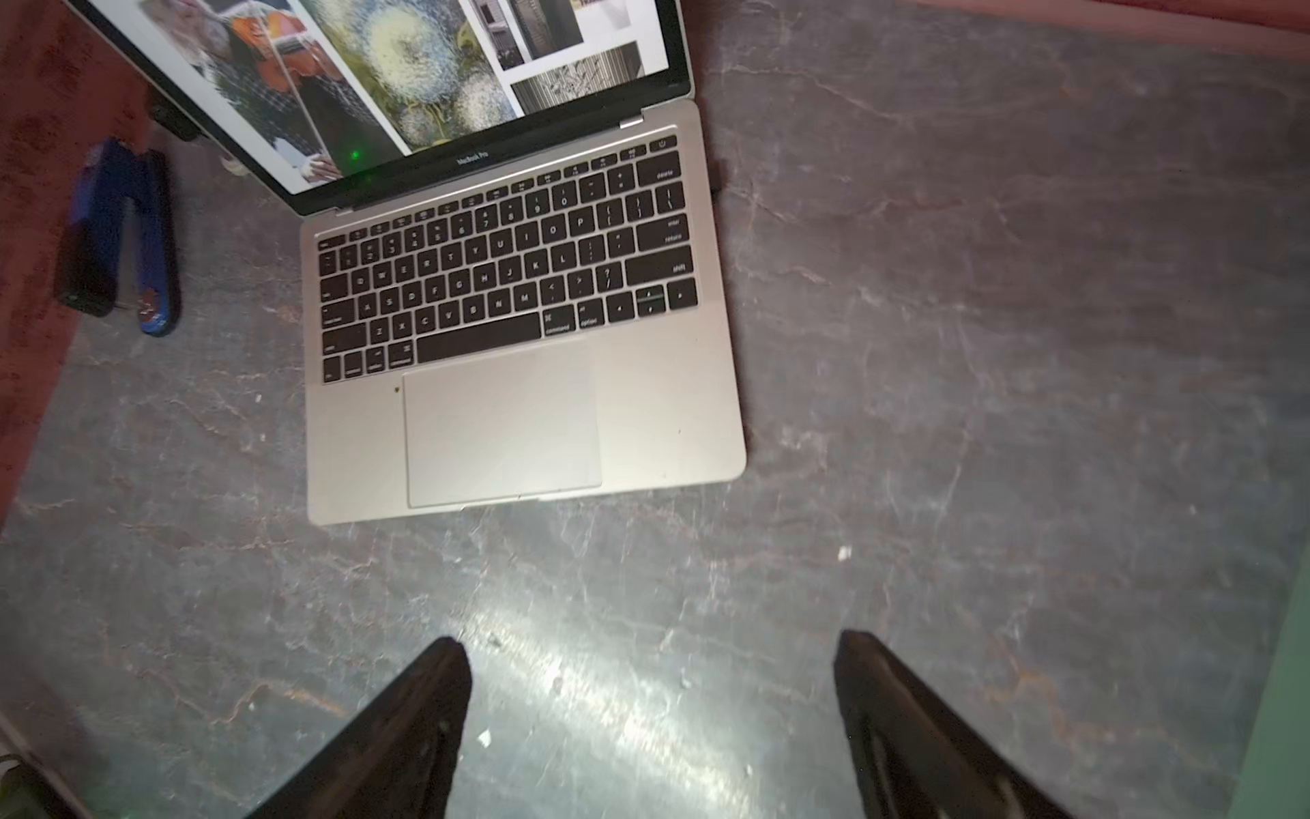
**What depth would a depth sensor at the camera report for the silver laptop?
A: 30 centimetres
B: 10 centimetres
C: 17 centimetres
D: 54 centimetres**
A

